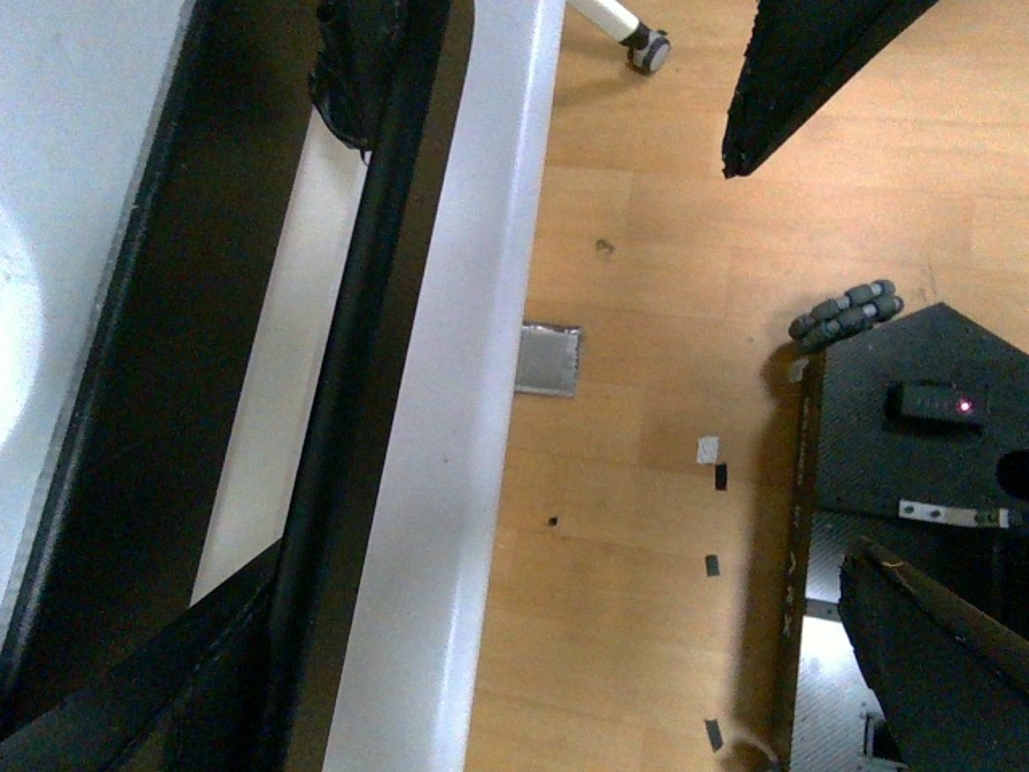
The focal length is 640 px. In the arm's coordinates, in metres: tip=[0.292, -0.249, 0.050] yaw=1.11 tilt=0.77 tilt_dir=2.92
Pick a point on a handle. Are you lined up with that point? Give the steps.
Handle: at (357, 322)
Where the gripper would land if it went straight down: (642, 540)
Error right in the picture ~ -0.024 m
Error up in the picture ~ 0.026 m
Picture right, in the arm's axes = (cos(yaw), sin(yaw)) = (cos(1.11), sin(1.11)) = (0.445, 0.896)
Picture up, in the arm's axes = (-sin(yaw), cos(yaw)) = (-0.896, 0.445)
Move = error right * picture right + error up * picture up = -0.024 * (0.445, 0.896) + 0.026 * (-0.896, 0.445) = (-0.034, -0.010) m
Target = tip + move = (0.292, -0.249) + (-0.034, -0.010) = (0.258, -0.259) m
Length of the move = sqrt((-0.034)**2 + (-0.010)**2) = 0.035 m
Lined up (within 0.02 m)? 0.035 >= 0.02, so no
